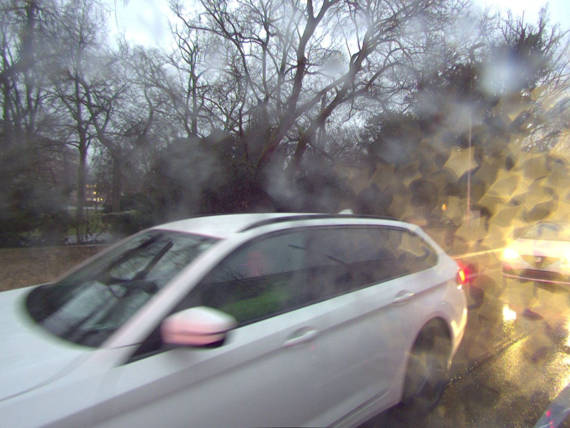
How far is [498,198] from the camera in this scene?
61.0ft

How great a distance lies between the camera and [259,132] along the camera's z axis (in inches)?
424

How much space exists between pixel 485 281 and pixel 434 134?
8906 millimetres

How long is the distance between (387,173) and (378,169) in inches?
72.6

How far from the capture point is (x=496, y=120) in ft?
57.9

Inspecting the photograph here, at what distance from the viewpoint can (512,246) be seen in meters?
7.54

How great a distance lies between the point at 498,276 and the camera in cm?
749

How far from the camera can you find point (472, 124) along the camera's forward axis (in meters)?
19.7

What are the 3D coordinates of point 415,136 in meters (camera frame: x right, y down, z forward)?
(5.82, -3.33, 15.59)

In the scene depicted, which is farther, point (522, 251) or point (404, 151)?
point (404, 151)

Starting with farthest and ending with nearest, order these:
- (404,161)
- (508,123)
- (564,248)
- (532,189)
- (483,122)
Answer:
(532,189), (483,122), (508,123), (404,161), (564,248)

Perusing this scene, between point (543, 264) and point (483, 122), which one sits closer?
point (543, 264)

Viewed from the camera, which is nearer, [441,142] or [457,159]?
[441,142]

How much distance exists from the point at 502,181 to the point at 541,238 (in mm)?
12003

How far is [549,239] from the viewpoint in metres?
7.47

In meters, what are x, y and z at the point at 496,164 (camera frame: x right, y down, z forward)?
(11.23, -2.50, 18.41)

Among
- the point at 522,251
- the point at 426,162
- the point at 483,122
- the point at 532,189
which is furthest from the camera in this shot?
the point at 532,189

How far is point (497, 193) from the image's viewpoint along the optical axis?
18.4m

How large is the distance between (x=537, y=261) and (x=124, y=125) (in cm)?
1931

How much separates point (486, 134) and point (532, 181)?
8.39 metres

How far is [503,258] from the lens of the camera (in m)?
7.48

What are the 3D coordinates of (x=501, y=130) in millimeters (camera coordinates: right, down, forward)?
(11445, -4255, 18328)

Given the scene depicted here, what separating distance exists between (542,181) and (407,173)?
1693cm
